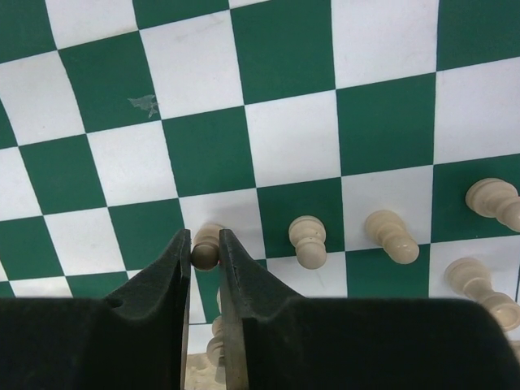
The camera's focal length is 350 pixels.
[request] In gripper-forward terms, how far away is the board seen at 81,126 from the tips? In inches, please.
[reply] 1.8 inches
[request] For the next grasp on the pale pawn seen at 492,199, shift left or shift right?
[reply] Right
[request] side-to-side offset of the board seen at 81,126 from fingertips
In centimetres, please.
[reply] Left: 5.7 centimetres
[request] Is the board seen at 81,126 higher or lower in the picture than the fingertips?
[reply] Higher
